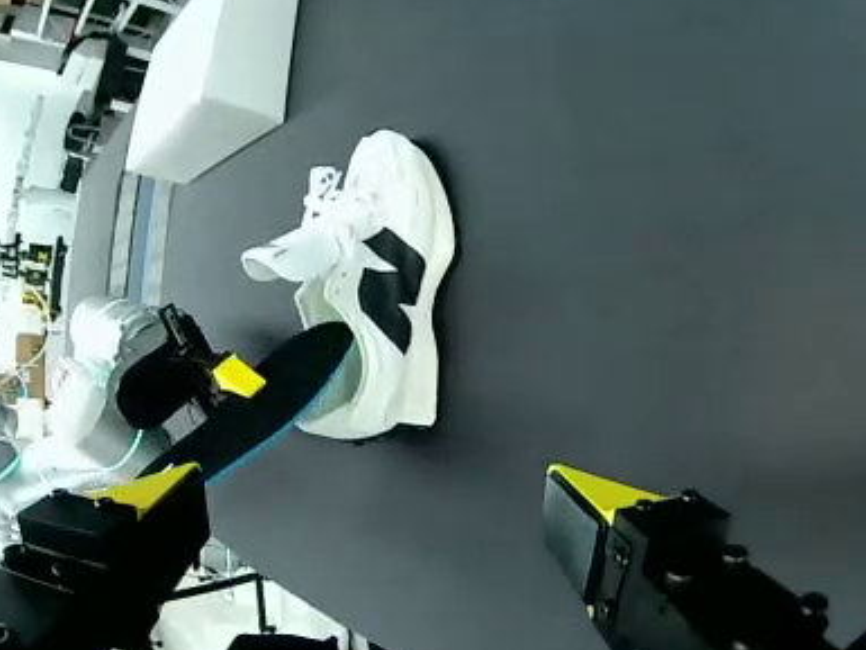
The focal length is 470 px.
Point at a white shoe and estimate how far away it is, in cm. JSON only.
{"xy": [367, 255], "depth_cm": 39.4}
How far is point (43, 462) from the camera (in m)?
0.414
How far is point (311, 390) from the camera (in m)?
0.348
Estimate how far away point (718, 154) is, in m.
0.258
